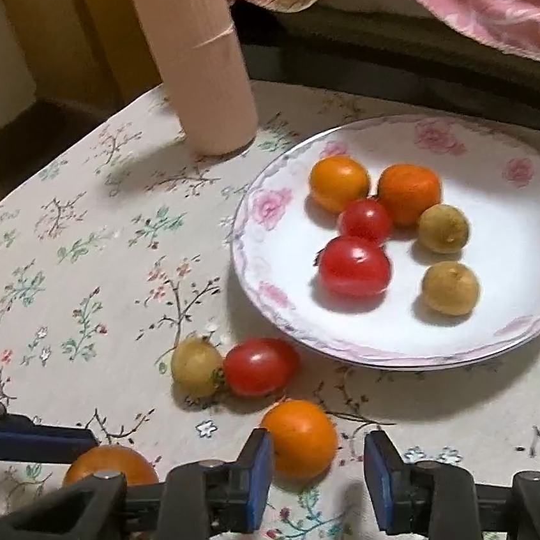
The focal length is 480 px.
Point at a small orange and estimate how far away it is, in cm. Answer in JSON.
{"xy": [301, 438], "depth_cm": 17.9}
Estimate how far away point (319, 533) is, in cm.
18.0
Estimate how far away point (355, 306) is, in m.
0.233
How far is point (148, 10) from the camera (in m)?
0.239
